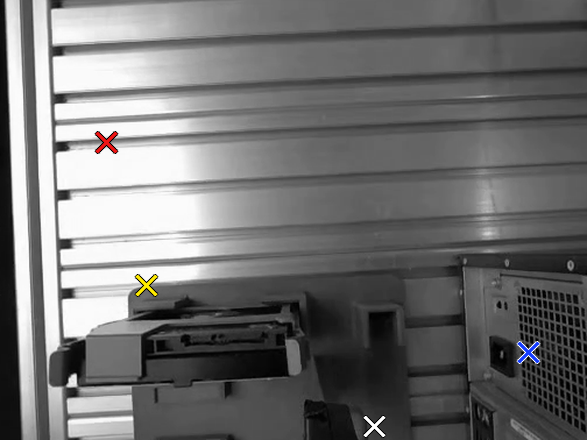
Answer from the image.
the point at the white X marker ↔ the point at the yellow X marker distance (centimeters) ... 21.4
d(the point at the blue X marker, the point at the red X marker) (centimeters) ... 35.0
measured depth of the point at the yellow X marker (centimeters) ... 36.9
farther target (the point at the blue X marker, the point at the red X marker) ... point at the red X marker
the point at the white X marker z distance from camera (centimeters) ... 35.6
